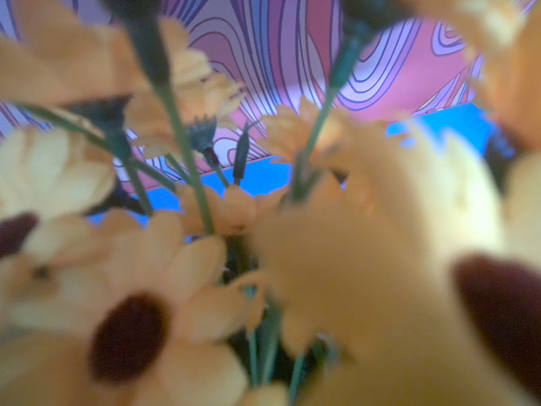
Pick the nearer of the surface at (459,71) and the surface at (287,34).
Of the surface at (459,71) and the surface at (287,34), nearest the camera position is the surface at (287,34).
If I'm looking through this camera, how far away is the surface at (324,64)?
The distance from the camera to the surface at (324,64) is 15.7 inches.
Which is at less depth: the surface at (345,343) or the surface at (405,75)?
Looking at the surface at (345,343) and the surface at (405,75), what sits nearer the lens is the surface at (345,343).
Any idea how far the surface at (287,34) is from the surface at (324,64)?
A string stretched from the surface at (287,34) to the surface at (324,64) would measure 3.4 inches.
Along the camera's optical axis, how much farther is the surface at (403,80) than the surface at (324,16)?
The front-to-back separation from the surface at (324,16) back to the surface at (403,80) is 4.7 inches.
